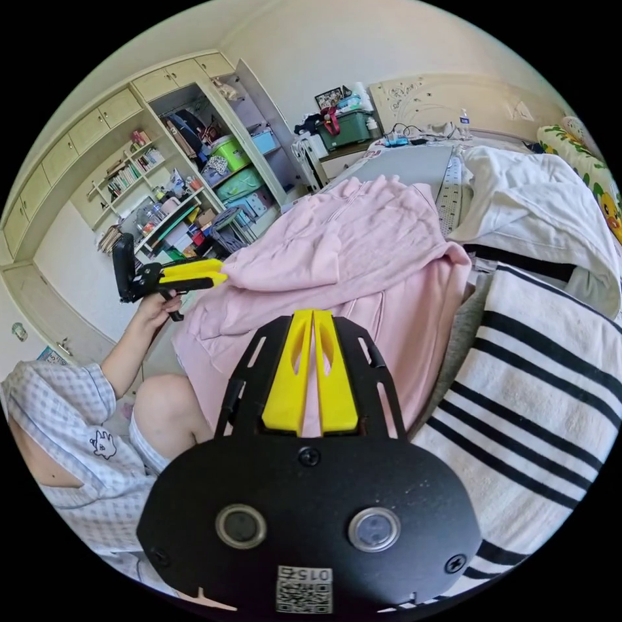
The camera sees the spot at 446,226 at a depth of 31 centimetres.
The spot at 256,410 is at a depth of 6 centimetres.
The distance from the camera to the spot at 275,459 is 4 centimetres.
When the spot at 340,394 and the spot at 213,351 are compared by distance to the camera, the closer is the spot at 340,394.
